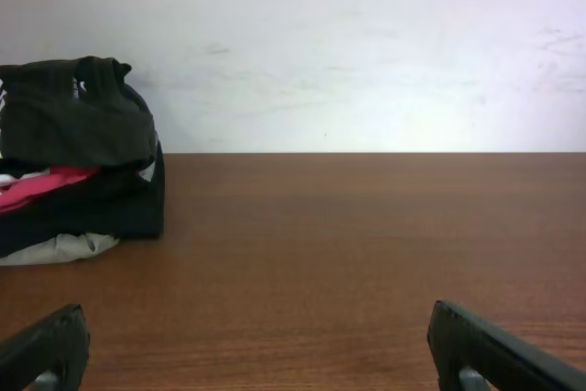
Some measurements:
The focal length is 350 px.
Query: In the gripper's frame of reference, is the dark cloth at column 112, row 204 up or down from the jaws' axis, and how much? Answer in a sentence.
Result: It's 0.112 metres down.
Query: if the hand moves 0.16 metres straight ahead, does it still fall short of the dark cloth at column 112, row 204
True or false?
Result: True.
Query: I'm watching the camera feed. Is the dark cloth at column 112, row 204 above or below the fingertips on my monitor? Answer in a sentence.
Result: The dark cloth at column 112, row 204 appears above the fingertips in the photo.
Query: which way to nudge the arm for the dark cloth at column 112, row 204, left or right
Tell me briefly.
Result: Left, I think.
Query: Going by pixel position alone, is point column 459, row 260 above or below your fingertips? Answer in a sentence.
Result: In the image, point column 459, row 260 is above the fingertips.
